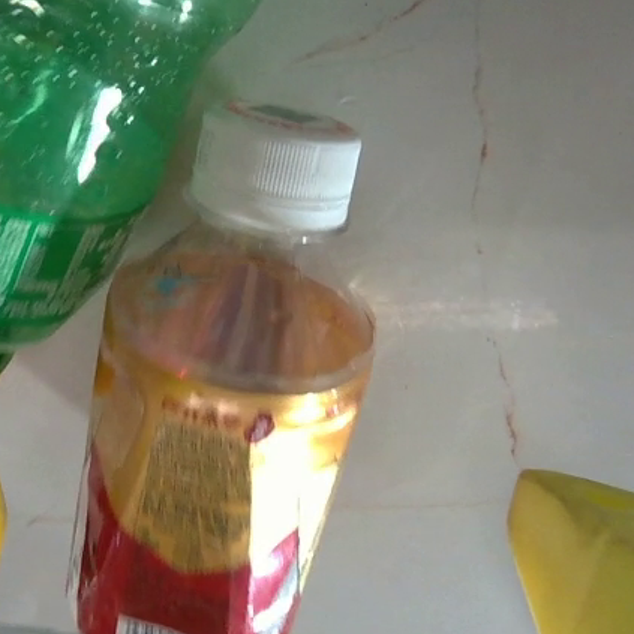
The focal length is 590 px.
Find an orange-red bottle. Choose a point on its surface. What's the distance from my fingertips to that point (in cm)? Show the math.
Where the fingertips would meet: pixel (258, 498), depth ≈ 9.4 cm
Orange-red bottle: pixel (225, 469), depth ≈ 10.8 cm
Ahead = object depth - fingertip depth = 10.8 - 9.4 = 1.4 cm
Right of the fingertips ≈ -0.6 cm
Down from the fingertips ≈ 0.0 cm
Total distance = sqrt(ahead^2 + right^2 + down^2) = sqrt(1.4^2 + (-0.6)^2 + 0.0^2) = 1.5 cm
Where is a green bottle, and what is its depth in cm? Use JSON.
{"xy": [30, 125], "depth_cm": 9.2}
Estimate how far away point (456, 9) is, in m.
0.119
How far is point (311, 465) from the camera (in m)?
0.113
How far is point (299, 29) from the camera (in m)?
0.127
